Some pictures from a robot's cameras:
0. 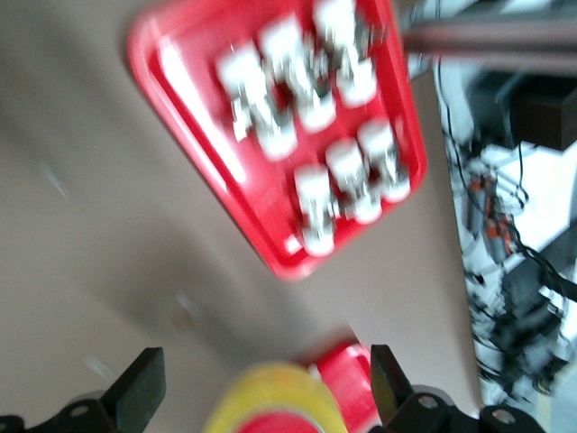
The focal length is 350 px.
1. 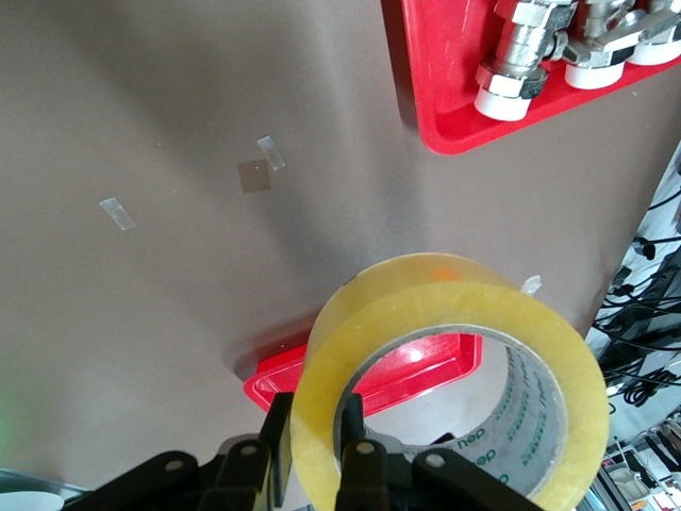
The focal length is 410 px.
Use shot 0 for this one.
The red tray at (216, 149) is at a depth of 379 mm.
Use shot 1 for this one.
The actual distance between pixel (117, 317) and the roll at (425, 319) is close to 382 mm.
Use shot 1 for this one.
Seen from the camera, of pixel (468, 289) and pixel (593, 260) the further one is pixel (593, 260).
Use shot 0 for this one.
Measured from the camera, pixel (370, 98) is 427 mm away.
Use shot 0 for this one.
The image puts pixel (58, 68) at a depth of 298 mm.
